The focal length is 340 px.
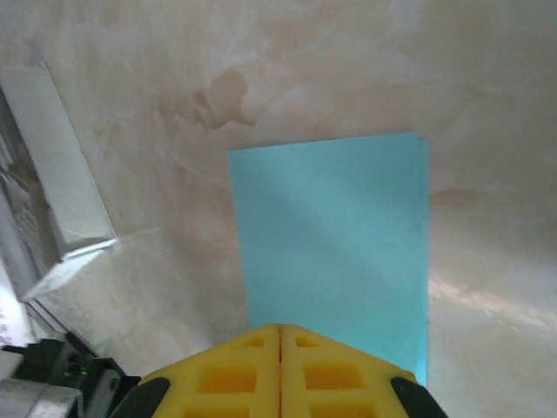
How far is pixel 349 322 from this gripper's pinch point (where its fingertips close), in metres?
0.070

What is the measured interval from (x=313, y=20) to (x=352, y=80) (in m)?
0.028

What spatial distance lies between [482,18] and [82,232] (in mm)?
289

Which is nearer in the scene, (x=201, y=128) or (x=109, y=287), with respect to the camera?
(x=201, y=128)

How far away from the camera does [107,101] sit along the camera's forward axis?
0.245 m

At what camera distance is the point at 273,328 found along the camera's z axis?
0.282ft

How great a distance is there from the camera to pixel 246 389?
0.071m

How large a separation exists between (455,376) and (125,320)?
0.295m

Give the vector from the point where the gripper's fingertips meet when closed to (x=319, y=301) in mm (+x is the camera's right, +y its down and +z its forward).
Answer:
(19, 7, 70)

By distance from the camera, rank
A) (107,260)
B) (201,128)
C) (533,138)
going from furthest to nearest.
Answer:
(107,260) → (201,128) → (533,138)

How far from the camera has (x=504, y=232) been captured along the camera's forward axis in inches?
4.18

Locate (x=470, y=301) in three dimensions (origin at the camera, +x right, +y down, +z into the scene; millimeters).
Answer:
(67, 31, 118)

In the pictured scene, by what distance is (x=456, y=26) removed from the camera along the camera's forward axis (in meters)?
0.101

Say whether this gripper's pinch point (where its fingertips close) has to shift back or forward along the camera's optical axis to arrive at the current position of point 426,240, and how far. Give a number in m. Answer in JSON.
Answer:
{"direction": "forward", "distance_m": 0.029}

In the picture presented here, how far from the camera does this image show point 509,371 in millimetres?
115

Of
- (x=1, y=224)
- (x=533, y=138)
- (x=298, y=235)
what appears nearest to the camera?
(x=533, y=138)

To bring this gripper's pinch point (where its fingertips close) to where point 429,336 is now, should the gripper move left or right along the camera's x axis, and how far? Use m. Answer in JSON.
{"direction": "right", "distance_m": 0.057}

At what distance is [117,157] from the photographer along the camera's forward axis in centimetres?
25.5

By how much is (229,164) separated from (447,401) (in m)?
0.143

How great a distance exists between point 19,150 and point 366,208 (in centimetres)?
28.8

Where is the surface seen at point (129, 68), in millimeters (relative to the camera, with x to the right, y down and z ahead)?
(-95, -92, 216)

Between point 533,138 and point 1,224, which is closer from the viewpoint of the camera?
point 533,138

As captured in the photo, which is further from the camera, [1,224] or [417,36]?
[1,224]

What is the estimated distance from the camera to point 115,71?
0.748 ft

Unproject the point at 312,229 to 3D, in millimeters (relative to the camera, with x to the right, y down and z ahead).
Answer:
(15, 8, 155)

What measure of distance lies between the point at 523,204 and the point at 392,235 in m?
0.043

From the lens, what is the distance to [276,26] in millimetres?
140
